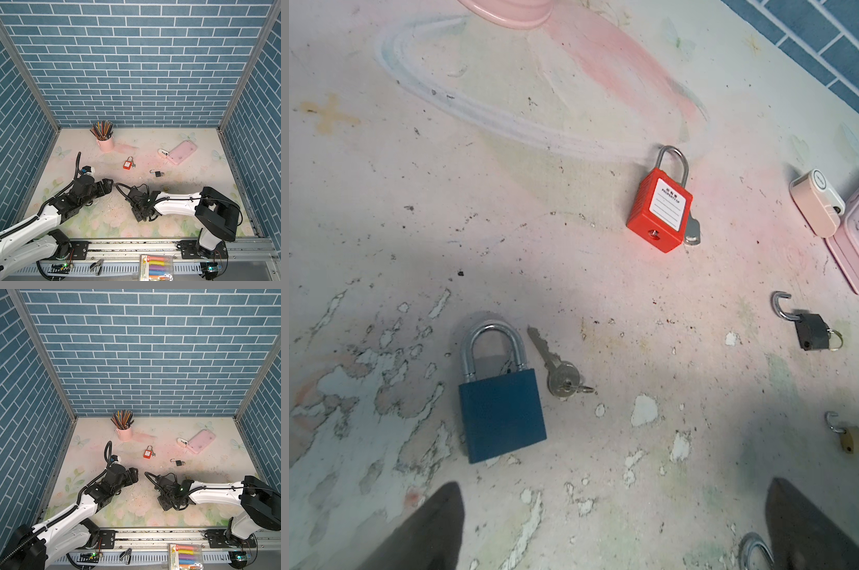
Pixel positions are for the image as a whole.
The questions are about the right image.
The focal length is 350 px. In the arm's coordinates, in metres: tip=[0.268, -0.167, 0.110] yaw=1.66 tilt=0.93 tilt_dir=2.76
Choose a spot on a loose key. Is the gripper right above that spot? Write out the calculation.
Loose key: pixel (556, 372)
Where the gripper would land: (502, 465)
Offset right in the picture ≈ 0.026 m
Offset up in the picture ≈ 0.044 m
Picture right, in the arm's axes = (cos(yaw), sin(yaw)) = (cos(1.66), sin(1.66)) = (-0.089, 0.996)
Picture up, in the arm's axes = (-sin(yaw), cos(yaw)) = (-0.996, -0.089)
Move = offset right * picture right + offset up * picture up = 0.026 * (-0.089, 0.996) + 0.044 * (-0.996, -0.089) = (-0.046, 0.022) m
Target = tip + move = (0.268, -0.167) + (-0.046, 0.022) = (0.222, -0.145) m
Length of the move = sqrt((-0.046)^2 + 0.022^2) = 0.051 m
Lined up (within 0.02 m)? 0.051 >= 0.02, so no
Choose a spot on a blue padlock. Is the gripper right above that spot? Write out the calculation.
Blue padlock: pixel (502, 417)
Where the gripper would land: (502, 465)
Offset right in the picture ≈ -0.005 m
Offset up in the picture ≈ 0.022 m
Picture right, in the arm's axes = (cos(yaw), sin(yaw)) = (cos(1.66), sin(1.66)) = (-0.089, 0.996)
Picture up, in the arm's axes = (-sin(yaw), cos(yaw)) = (-0.996, -0.089)
Move = offset right * picture right + offset up * picture up = -0.005 * (-0.089, 0.996) + 0.022 * (-0.996, -0.089) = (-0.021, -0.007) m
Target = tip + move = (0.268, -0.167) + (-0.021, -0.007) = (0.247, -0.174) m
Length of the move = sqrt((-0.021)^2 + (-0.007)^2) = 0.022 m
Lined up (within 0.02 m)? 0.022 >= 0.02, so no
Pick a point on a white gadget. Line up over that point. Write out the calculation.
White gadget: pixel (817, 202)
Where the gripper would land: (502, 465)
Offset right in the picture ≈ 0.304 m
Offset up in the picture ≈ 0.225 m
Picture right, in the arm's axes = (cos(yaw), sin(yaw)) = (cos(1.66), sin(1.66)) = (-0.089, 0.996)
Picture up, in the arm's axes = (-sin(yaw), cos(yaw)) = (-0.996, -0.089)
Move = offset right * picture right + offset up * picture up = 0.304 * (-0.089, 0.996) + 0.225 * (-0.996, -0.089) = (-0.251, 0.283) m
Target = tip + move = (0.268, -0.167) + (-0.251, 0.283) = (0.017, 0.116) m
Length of the move = sqrt((-0.251)^2 + 0.283^2) = 0.378 m
Lined up before moving (within 0.02 m)? 0.378 >= 0.02, so no
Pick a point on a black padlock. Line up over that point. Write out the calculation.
Black padlock: pixel (812, 329)
Where the gripper would land: (502, 465)
Offset right in the picture ≈ 0.268 m
Offset up in the picture ≈ 0.092 m
Picture right, in the arm's axes = (cos(yaw), sin(yaw)) = (cos(1.66), sin(1.66)) = (-0.089, 0.996)
Picture up, in the arm's axes = (-sin(yaw), cos(yaw)) = (-0.996, -0.089)
Move = offset right * picture right + offset up * picture up = 0.268 * (-0.089, 0.996) + 0.092 * (-0.996, -0.089) = (-0.115, 0.259) m
Target = tip + move = (0.268, -0.167) + (-0.115, 0.259) = (0.153, 0.092) m
Length of the move = sqrt((-0.115)^2 + 0.259^2) = 0.283 m
Lined up before moving (within 0.02 m)? 0.283 >= 0.02, so no
